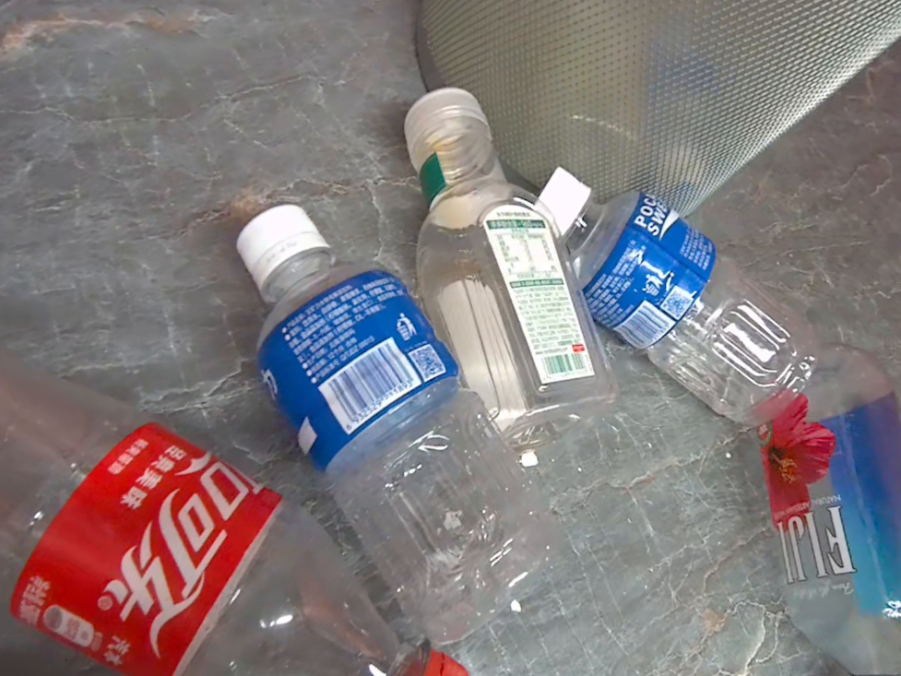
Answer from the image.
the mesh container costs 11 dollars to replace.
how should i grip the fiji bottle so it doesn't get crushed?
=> gently, around the middle
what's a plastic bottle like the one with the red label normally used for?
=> it's normally used for holding a drink.
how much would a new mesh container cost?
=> 11 dollars
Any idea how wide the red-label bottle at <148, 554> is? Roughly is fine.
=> 48 mm
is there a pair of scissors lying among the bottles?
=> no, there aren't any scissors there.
